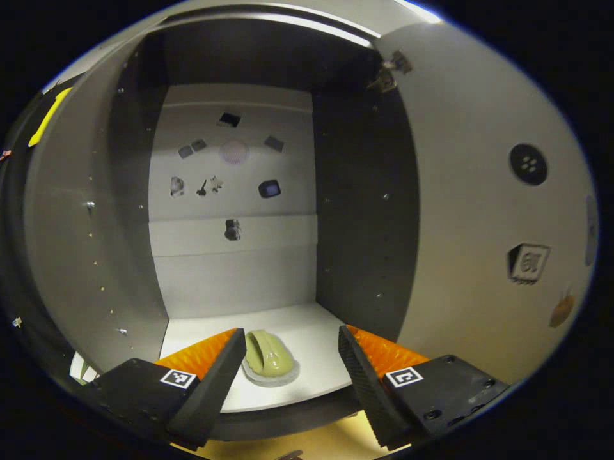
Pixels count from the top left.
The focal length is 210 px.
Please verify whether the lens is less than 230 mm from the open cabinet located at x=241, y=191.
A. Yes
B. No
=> B
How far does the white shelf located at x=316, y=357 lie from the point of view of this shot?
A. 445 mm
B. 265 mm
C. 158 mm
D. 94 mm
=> B
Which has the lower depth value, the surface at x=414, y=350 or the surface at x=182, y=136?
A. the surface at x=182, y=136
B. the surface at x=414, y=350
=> B
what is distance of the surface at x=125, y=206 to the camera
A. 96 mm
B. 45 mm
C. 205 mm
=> C
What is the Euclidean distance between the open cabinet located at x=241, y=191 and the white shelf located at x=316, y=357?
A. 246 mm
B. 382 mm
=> B
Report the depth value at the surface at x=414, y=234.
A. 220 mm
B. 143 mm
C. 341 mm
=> A
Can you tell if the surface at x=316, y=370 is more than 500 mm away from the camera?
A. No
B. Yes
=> A
